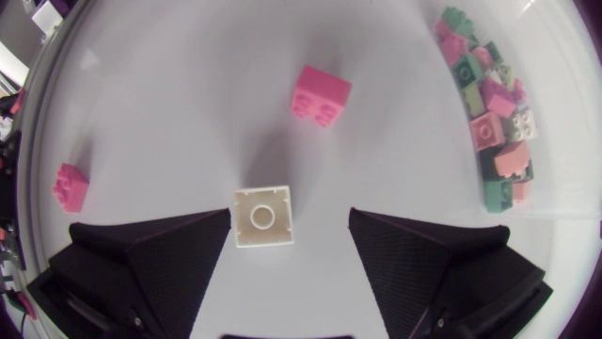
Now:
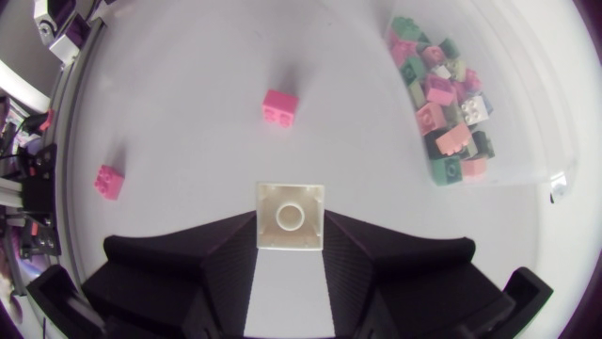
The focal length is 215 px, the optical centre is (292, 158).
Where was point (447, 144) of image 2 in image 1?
[507, 165]
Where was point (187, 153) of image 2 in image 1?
[172, 155]
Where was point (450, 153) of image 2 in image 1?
[507, 176]
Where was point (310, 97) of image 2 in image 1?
[356, 87]
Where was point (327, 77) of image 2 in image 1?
[375, 64]
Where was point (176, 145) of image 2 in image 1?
[157, 143]
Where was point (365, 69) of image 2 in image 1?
[416, 61]
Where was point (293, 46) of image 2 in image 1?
[328, 20]
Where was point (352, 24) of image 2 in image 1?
[395, 8]
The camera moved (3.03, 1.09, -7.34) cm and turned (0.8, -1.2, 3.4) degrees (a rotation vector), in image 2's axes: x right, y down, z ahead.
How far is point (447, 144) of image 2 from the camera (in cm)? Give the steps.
Same point in image 1: (507, 165)
Lens distortion: too large to triangulate
Depth: about 18.4 cm
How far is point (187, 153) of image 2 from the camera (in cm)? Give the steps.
Same point in image 1: (172, 155)
Lens distortion: too large to triangulate
Depth: about 21.0 cm
